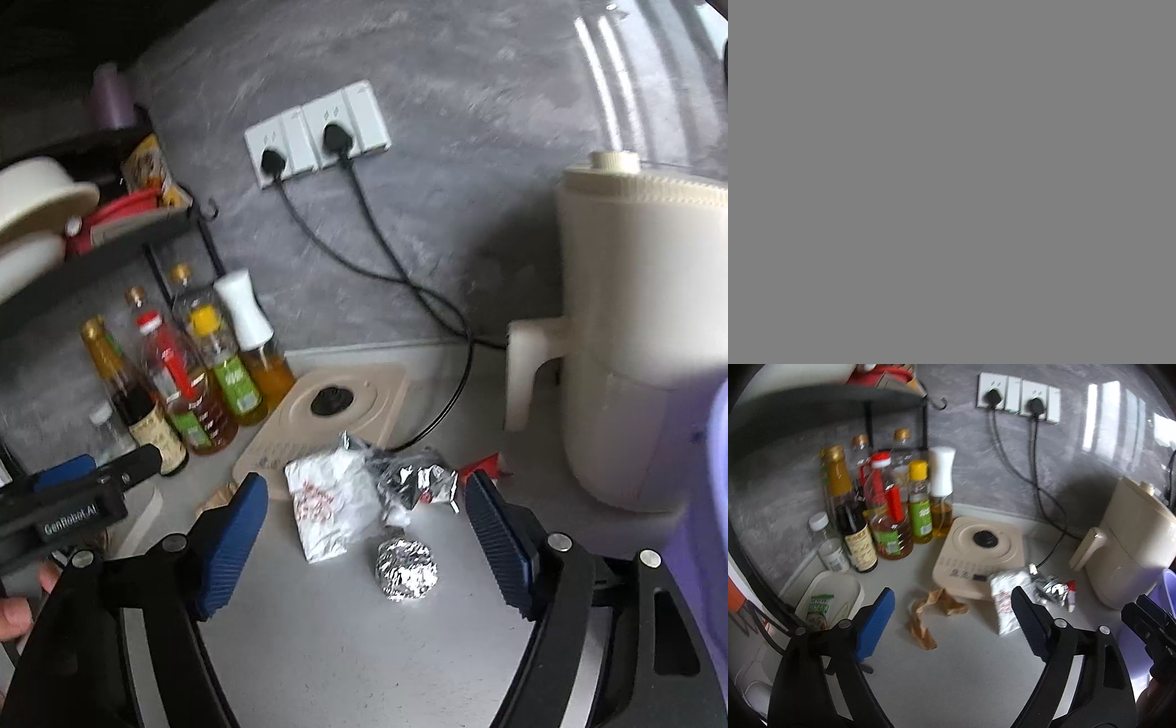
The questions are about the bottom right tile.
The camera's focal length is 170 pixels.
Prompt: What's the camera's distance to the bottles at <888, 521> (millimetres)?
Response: 302

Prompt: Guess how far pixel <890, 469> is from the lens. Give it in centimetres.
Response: 26.5

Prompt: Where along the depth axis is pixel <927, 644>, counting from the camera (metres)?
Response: 0.220

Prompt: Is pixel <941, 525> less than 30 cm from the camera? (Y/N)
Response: N

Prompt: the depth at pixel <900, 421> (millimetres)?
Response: 322

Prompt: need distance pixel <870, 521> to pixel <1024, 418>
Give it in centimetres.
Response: 38.1

